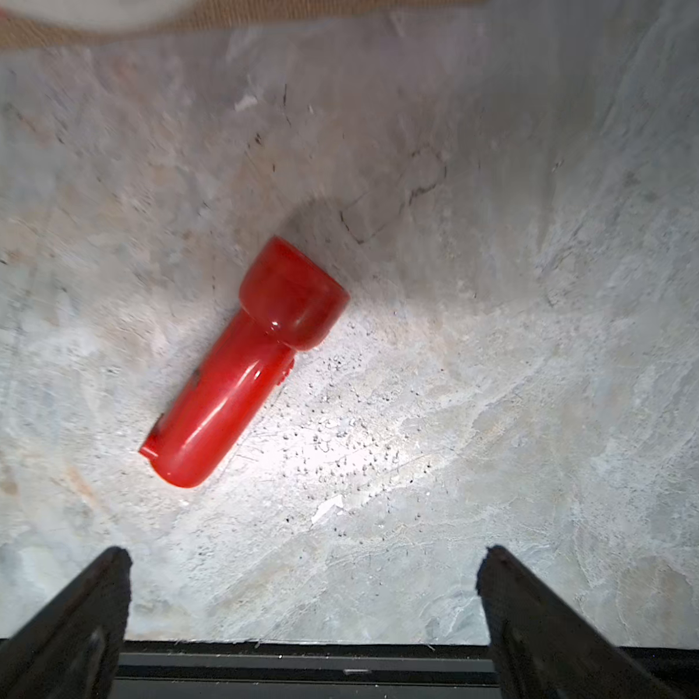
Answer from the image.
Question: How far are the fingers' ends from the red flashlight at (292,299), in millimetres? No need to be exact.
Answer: 97 millimetres.

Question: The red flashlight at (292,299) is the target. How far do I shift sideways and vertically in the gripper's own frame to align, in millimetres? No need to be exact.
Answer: 2 millimetres to the left, 31 millimetres up.

